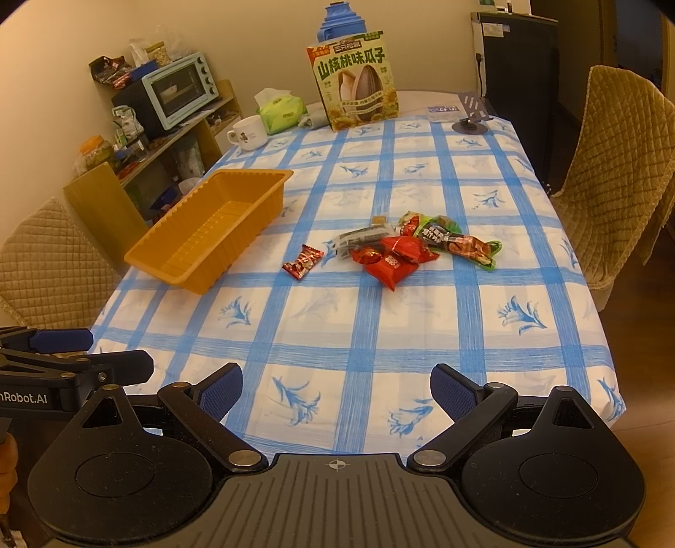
[request] Need depth of pixel <380, 126> from the camera. Answer in a sentence.
[reply] I'd estimate 71.8cm.
[request] What distance separates pixel <459, 275> from pixel <405, 356>? Tell me briefly.
[reply] roughly 12.7cm
[request] Checking: how far is pixel <246, 139> from my camera right now? Tell me briefly.
[reply] About 76.1cm from the camera.
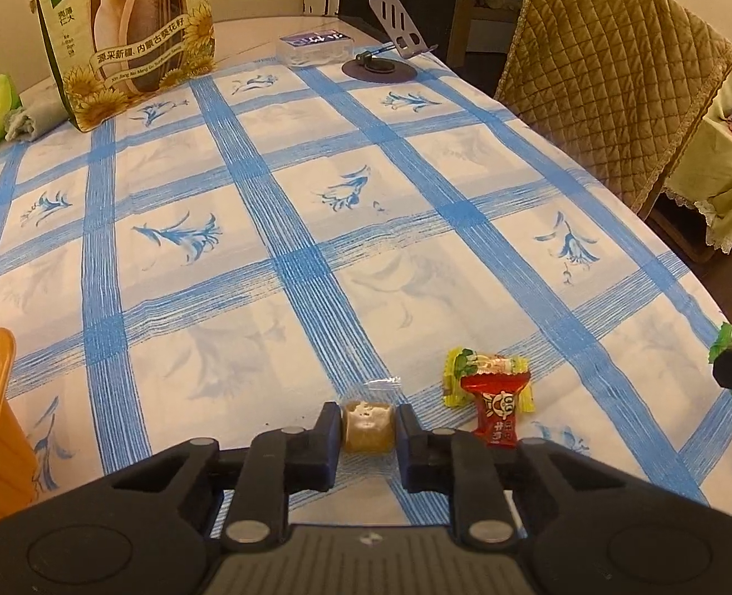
[request] Need depth of pixel <279, 324> from the camera. Answer in a sentence.
[reply] I'd estimate 21.1cm.
[request] What distance separates pixel <158, 254> from pixel <127, 455>? Tell me briefly.
[reply] roughly 12.8cm
[request] Checking: how far is pixel <67, 76> from my camera right now? Tell me briefly.
[reply] About 28.6cm from the camera.
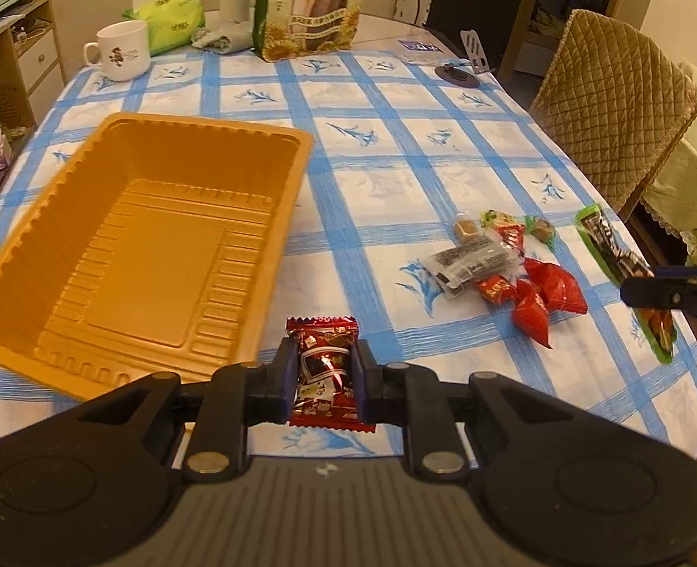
[request] Need depth of pixel <633, 52> from the camera. Answer in a sentence.
[reply] I'd estimate 64.5cm.
[request] What distance separates pixel <574, 430> from pixel <239, 283>? Tell me briefly.
[reply] roughly 27.8cm
[request] Checking: how far is pixel <574, 430> from my camera right now? Tell me briefly.
[reply] About 6.6cm from the camera.
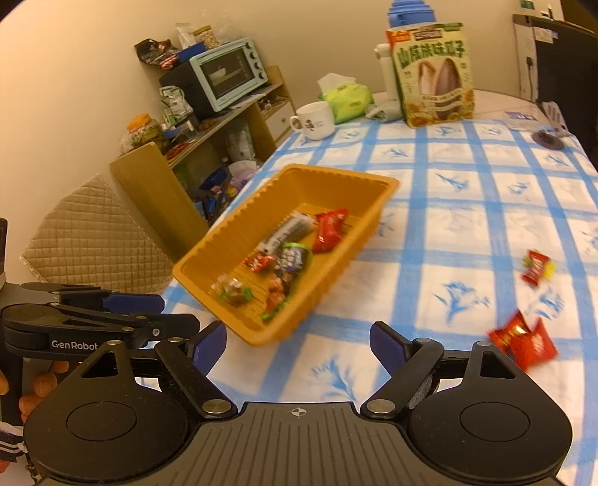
[request] Need depth of pixel <494, 369> from the camera. Answer in a sentence.
[reply] I'd estimate 6.8cm.
[request] What distance separates pixel <404, 187> from pixel <331, 390>? Tell me briefly.
[reply] roughly 33.6cm
[request] Checking: how far is pixel <76, 255> from my camera right now? Tell me briefly.
[reply] About 73.0cm from the camera.
